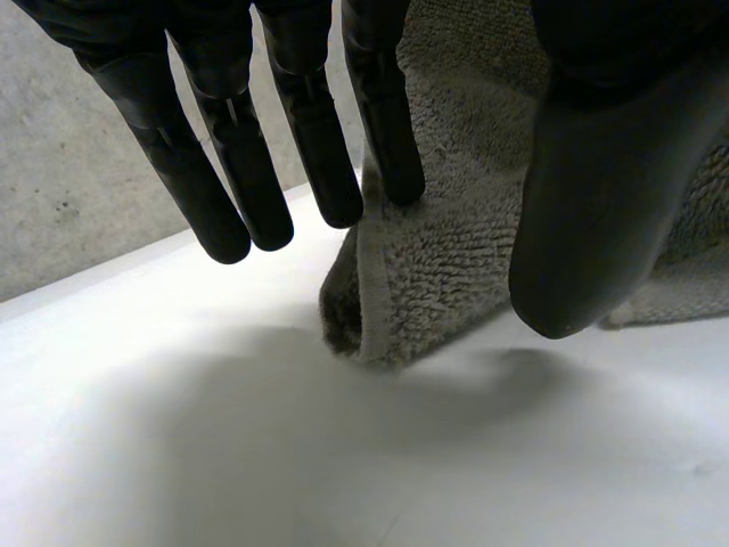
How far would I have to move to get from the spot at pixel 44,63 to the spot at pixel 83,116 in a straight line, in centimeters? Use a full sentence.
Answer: Measured in 3D, the distance from the spot at pixel 44,63 to the spot at pixel 83,116 is 6.2 cm.
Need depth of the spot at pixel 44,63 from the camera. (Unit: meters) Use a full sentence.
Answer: Measured from the camera, the spot at pixel 44,63 is 0.495 m away.
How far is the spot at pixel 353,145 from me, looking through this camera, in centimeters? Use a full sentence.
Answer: The estimated depth of the spot at pixel 353,145 from the camera is 90.0 cm.
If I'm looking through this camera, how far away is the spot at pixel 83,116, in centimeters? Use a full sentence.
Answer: The range from the camera to the spot at pixel 83,116 is 52.4 cm.
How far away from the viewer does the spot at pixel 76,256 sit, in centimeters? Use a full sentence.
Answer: The spot at pixel 76,256 lies at roughly 51.9 cm from the camera.
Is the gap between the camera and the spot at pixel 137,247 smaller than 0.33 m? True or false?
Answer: false
